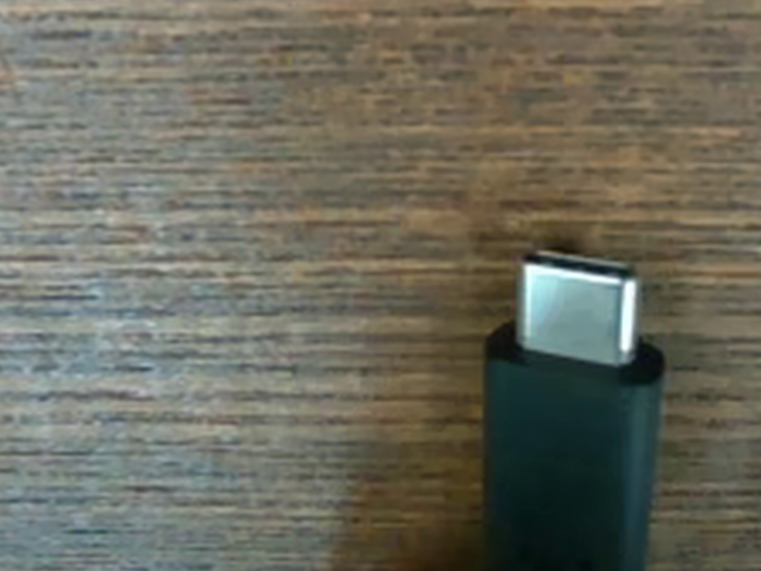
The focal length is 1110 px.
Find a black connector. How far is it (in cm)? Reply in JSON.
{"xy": [572, 368], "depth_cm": 7.4}
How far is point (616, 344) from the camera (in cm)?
7.4
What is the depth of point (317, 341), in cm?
7.7
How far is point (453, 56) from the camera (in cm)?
6.7
